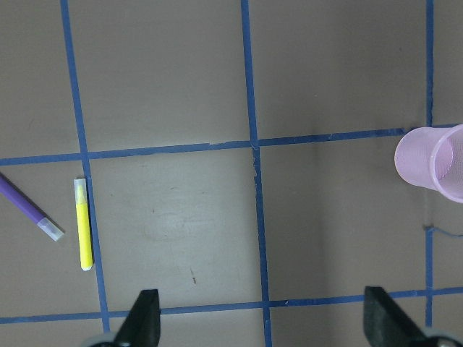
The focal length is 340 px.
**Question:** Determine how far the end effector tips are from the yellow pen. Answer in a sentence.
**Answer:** The gap between the jaw tips and the yellow pen is about 387mm.

